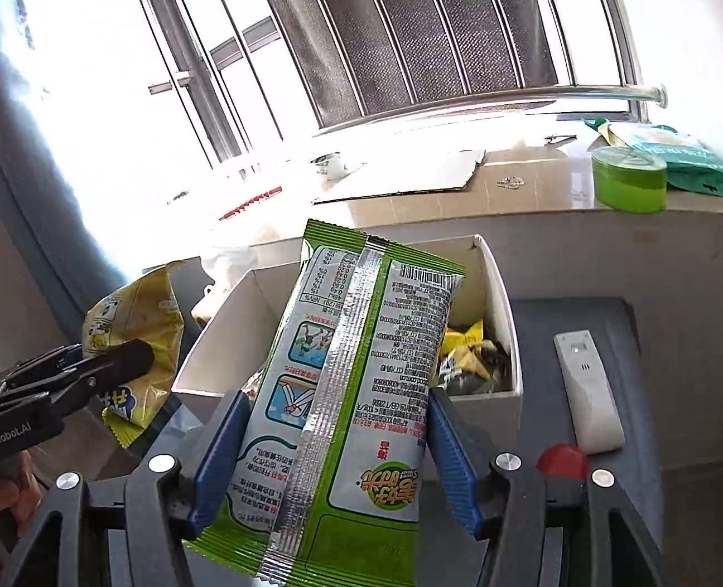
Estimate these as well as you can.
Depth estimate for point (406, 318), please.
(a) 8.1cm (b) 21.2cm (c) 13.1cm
c
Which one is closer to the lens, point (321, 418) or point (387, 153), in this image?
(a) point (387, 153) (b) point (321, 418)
b
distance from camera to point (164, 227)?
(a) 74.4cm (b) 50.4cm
a
